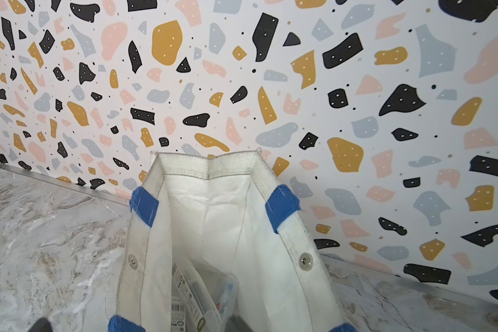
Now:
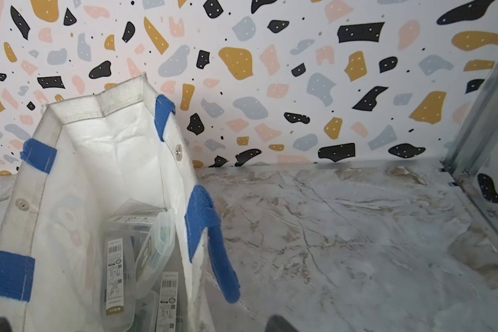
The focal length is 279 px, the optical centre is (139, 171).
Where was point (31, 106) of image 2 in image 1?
[114, 130]
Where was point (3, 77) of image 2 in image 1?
[99, 98]
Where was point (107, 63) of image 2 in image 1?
[205, 115]
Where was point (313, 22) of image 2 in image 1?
[446, 143]
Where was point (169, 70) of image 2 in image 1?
[267, 140]
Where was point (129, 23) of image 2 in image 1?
[243, 88]
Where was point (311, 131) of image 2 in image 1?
[404, 244]
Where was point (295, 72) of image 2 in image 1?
[407, 183]
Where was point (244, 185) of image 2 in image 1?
hidden
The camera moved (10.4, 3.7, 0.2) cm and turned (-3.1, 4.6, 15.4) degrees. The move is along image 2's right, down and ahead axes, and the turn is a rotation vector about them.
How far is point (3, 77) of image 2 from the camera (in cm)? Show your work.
Same point in image 1: (99, 98)
Lens distortion: small, but non-square pixels can throw off triangulation
Depth by eye ≈ 55.7 cm
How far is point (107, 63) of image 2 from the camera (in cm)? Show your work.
Same point in image 1: (205, 115)
Lens distortion: small, but non-square pixels can throw off triangulation
Depth by eye ≈ 49.6 cm
